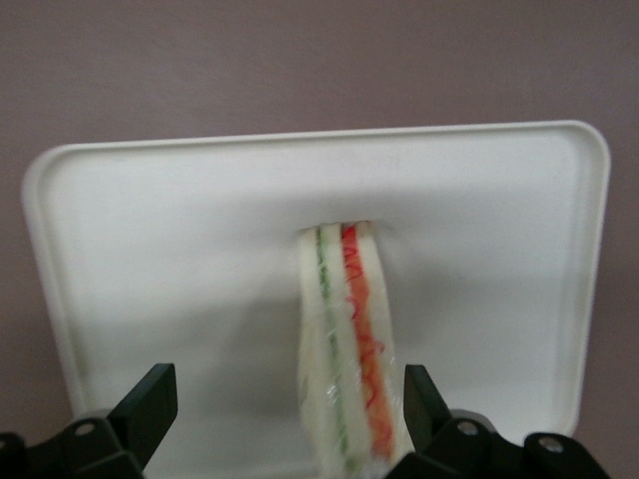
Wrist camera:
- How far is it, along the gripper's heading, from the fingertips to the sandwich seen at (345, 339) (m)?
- About 0.044 meters.
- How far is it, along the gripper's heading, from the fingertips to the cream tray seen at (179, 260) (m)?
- About 0.105 meters.
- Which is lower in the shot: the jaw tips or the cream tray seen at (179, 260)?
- In the shot, the jaw tips appear lower than the cream tray seen at (179, 260).
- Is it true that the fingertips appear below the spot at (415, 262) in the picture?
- Yes.
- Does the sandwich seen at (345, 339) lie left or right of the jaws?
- Right!
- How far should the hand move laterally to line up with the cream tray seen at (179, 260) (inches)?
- About 3.3 inches left.
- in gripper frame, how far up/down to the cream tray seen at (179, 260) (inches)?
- Shift 1.0 inches up.
